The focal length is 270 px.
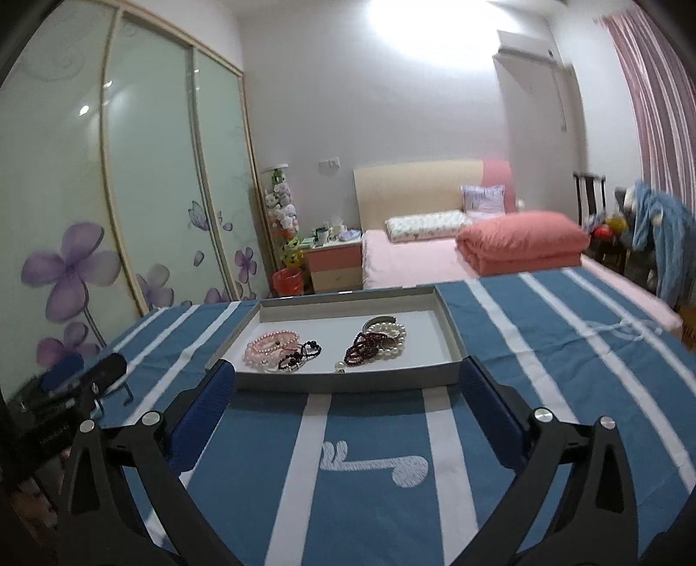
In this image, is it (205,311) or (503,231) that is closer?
(205,311)

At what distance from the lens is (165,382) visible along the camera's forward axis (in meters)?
0.329

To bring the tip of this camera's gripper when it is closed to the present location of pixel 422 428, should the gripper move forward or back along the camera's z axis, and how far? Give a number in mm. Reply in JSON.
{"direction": "forward", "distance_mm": 96}

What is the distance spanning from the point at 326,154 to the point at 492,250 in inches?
65.18

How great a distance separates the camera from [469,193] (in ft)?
6.624

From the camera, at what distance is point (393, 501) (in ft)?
0.520

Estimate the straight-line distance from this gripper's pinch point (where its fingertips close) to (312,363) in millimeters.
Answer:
235

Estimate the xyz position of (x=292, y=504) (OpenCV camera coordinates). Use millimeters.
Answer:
(-46, 185, 163)

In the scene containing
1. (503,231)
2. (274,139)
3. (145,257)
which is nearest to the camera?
(145,257)

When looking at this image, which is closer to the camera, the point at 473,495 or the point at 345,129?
the point at 473,495

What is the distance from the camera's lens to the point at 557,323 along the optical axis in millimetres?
316

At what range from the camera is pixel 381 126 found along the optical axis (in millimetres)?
2022

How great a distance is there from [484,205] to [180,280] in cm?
226.8

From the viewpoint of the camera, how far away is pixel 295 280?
2119 mm

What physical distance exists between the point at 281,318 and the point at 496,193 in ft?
7.325

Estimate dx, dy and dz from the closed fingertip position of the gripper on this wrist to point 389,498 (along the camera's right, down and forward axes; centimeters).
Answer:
(3.3, 13.6, 3.2)

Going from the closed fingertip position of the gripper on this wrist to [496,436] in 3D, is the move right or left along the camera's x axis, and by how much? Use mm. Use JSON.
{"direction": "right", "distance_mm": 48}

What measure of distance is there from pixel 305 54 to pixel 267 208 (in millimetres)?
1561

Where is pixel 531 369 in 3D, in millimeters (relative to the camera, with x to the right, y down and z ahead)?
(221, 104, 255)

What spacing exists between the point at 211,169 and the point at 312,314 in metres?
1.579

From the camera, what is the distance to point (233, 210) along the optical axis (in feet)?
5.961

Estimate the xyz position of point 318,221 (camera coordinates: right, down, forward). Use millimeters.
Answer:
(-265, -546, 2364)

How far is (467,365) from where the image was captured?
0.315 ft

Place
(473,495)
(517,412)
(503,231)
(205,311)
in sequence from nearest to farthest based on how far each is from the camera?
(517,412)
(473,495)
(205,311)
(503,231)

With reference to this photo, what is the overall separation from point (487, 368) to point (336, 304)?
0.273 m

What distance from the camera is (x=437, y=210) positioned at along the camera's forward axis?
7.102 ft

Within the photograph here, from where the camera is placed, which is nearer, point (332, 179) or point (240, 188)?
point (240, 188)
